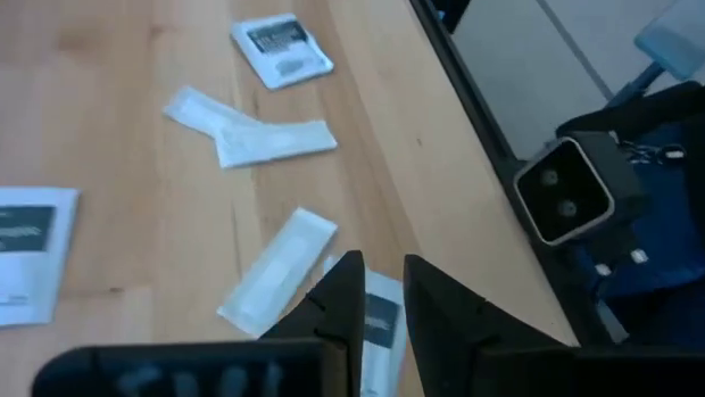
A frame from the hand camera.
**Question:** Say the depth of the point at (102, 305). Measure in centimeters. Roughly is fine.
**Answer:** 14

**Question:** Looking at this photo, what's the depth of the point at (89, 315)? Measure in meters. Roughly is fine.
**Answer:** 0.13

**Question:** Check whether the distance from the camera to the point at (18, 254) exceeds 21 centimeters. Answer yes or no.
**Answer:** No

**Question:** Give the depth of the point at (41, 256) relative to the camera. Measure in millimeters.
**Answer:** 141

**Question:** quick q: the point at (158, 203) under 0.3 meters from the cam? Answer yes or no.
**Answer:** Yes

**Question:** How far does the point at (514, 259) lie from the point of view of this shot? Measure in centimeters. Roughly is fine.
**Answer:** 19

